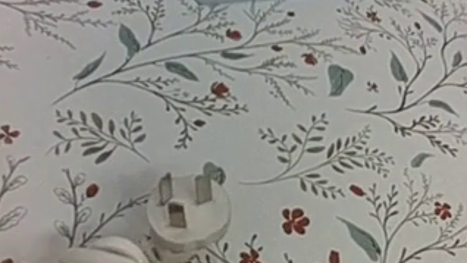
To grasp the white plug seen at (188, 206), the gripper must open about 33 mm.
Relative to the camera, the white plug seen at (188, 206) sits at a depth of 200 mm.
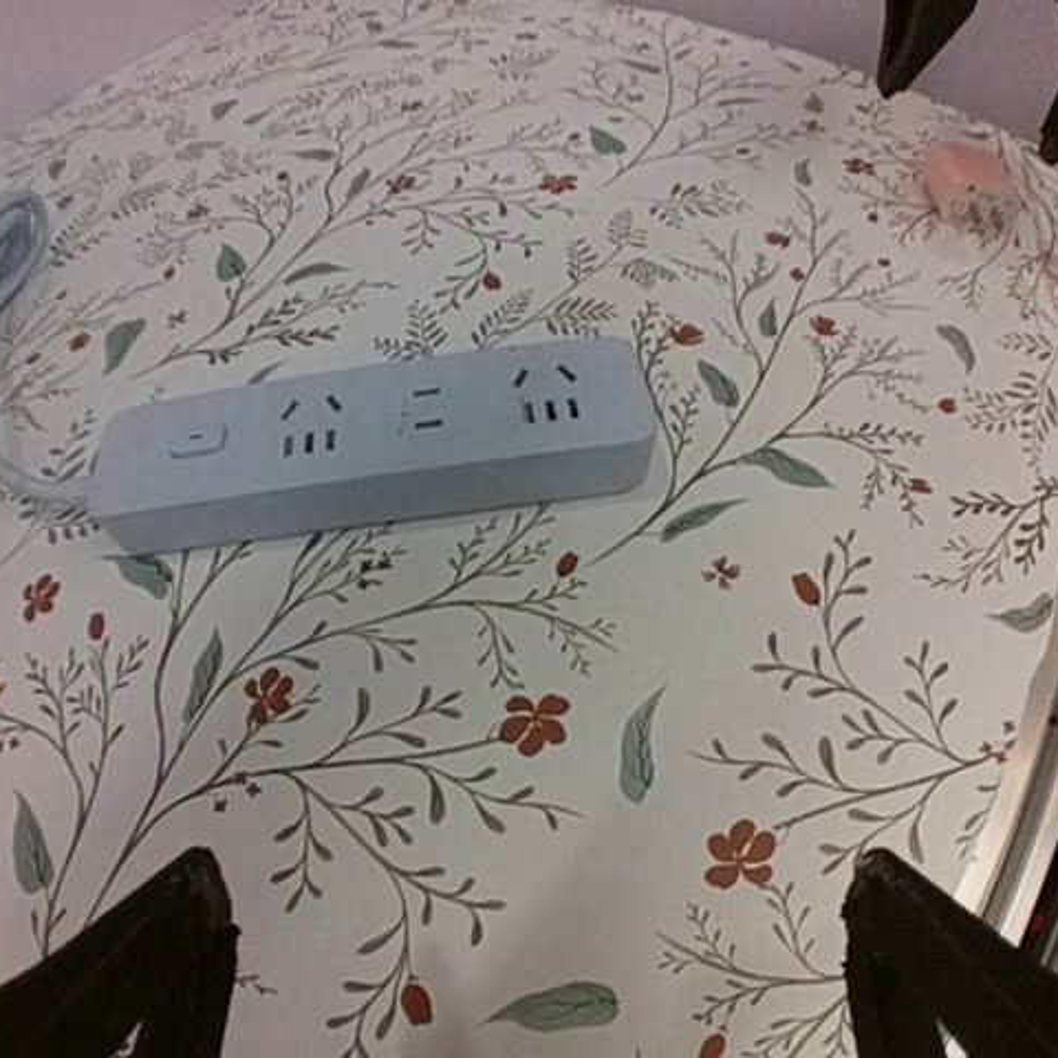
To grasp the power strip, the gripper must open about 47 mm.
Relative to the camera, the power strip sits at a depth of 209 mm.
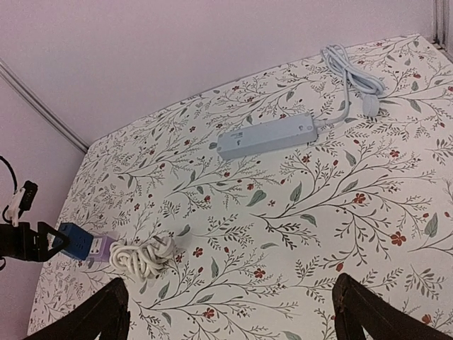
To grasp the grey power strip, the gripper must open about 48 mm.
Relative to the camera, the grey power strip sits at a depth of 363 mm.
